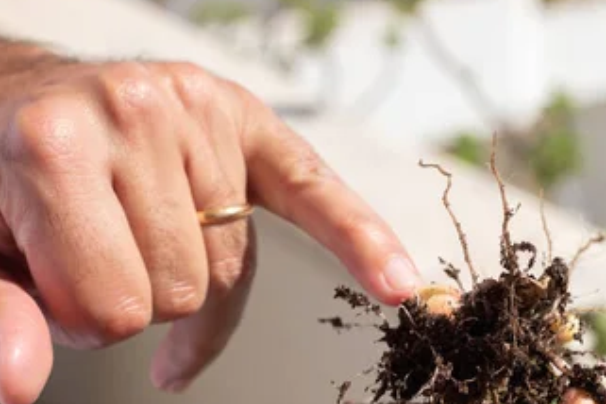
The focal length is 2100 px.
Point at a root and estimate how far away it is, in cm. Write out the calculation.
Pixel: (454, 218)
Endpoints: (435, 163), (476, 284)
Span in pixels = sqrt((476 - 435)**2 + (284 - 163)**2) = 128 px
Real span ~ 4.3 cm
Distance from the camera = focal length * real span / span in pixels = 2100 * 4.3 / 128 = 70.5 cm
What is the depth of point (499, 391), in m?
0.68
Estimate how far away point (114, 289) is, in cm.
71.8
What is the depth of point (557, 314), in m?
0.69
